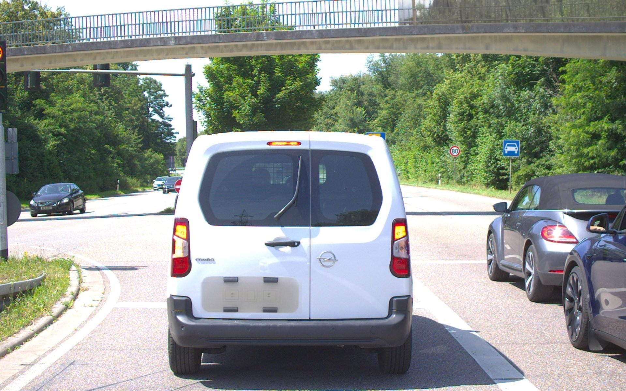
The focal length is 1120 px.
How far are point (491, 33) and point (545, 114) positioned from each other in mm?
21496

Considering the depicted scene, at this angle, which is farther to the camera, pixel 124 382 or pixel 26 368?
pixel 26 368

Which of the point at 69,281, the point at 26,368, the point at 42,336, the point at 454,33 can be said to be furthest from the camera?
the point at 454,33

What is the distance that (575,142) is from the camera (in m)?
48.9

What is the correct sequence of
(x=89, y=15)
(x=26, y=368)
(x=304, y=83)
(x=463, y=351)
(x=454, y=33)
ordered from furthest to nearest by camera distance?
(x=304, y=83)
(x=89, y=15)
(x=454, y=33)
(x=463, y=351)
(x=26, y=368)

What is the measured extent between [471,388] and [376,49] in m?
31.3

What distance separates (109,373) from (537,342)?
153 inches

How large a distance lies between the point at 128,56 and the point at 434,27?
11616 mm

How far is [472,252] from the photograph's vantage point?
21.0 meters

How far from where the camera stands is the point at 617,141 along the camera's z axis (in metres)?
47.2

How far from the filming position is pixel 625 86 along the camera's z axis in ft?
151

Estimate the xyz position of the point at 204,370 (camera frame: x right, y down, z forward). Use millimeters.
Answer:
(-773, 1294, 8118)

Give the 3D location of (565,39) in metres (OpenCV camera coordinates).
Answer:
(8.31, -4.93, 36.52)

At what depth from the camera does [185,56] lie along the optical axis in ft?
135

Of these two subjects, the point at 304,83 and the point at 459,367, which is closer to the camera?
the point at 459,367

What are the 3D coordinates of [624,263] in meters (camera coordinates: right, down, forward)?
(2.30, 0.52, 8.20)

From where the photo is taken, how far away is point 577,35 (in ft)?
119

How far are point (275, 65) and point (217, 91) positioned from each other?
282cm

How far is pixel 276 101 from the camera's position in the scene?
49931mm

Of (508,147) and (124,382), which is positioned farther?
(508,147)

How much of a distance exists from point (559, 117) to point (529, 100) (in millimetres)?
4675

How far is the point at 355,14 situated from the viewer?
124ft

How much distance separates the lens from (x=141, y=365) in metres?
8.76
